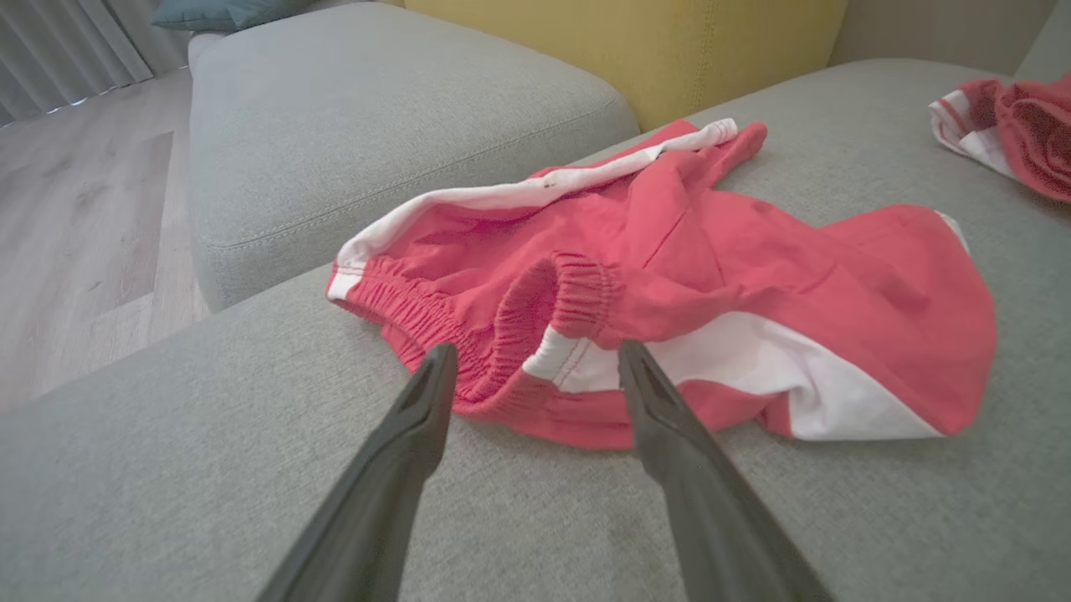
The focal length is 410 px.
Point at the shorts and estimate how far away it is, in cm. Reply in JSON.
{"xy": [711, 267], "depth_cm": 18.0}
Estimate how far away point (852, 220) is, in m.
0.21
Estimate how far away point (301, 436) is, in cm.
17.6
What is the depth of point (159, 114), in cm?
180.2
